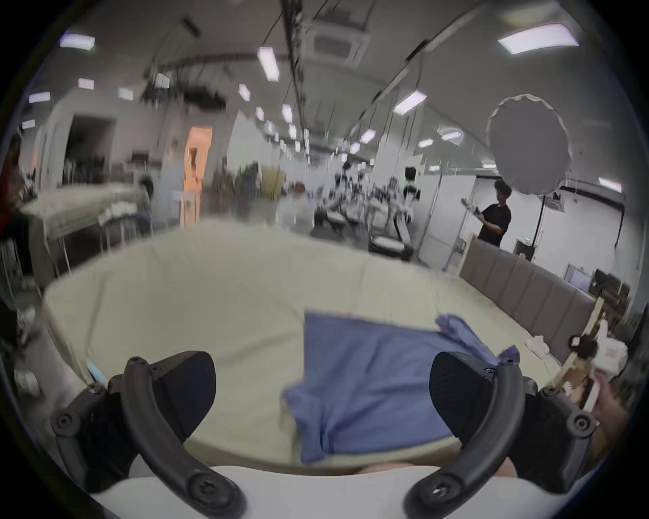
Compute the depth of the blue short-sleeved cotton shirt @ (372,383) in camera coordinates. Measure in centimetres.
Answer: About 31.3 cm.
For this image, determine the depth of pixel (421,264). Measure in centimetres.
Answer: Estimated at 350.1 cm.
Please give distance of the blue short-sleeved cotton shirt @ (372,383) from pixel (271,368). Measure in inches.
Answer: I get 7.6 in.
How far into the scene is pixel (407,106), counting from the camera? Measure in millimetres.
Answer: It's about 3412 mm away.
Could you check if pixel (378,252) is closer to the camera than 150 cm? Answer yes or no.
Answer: No
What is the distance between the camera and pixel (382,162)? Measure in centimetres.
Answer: The depth is 584.8 cm.
